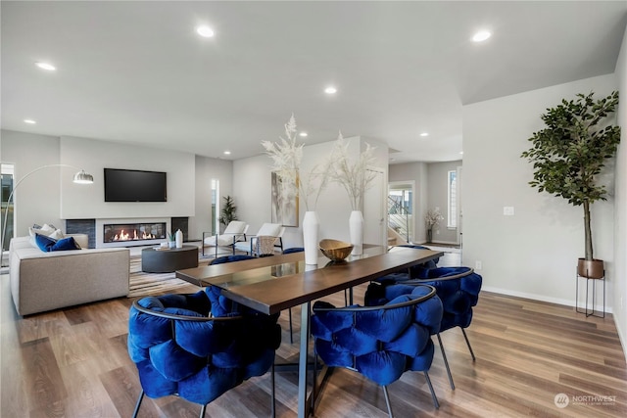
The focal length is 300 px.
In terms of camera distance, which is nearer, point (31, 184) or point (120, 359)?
point (120, 359)

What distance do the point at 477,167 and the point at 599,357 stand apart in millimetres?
2522

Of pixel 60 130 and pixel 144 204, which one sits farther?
pixel 144 204

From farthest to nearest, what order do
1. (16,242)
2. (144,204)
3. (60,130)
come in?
(144,204) → (60,130) → (16,242)

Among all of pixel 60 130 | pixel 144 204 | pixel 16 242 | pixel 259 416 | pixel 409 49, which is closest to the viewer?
pixel 259 416

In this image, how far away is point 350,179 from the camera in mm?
2506

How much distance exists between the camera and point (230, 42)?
271 centimetres

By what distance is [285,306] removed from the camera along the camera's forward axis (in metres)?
1.27

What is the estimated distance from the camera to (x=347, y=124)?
532 centimetres

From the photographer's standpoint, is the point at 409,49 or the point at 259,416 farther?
the point at 409,49

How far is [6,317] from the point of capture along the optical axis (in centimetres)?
306

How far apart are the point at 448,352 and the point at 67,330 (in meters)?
3.42

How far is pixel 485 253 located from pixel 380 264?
109 inches

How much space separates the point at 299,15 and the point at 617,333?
13.0 feet

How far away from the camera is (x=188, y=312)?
135 cm

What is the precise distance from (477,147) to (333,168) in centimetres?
276

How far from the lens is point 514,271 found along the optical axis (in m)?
3.85

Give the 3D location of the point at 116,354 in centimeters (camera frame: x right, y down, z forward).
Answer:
(-155, 115, 233)

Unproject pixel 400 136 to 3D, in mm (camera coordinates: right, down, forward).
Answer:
(1806, -1510, 6168)

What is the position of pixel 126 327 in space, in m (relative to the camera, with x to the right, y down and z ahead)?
(-1.79, 1.14, 2.84)

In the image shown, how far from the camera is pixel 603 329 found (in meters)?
2.83

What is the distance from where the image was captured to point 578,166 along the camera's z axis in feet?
10.3

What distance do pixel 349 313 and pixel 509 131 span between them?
3.71m
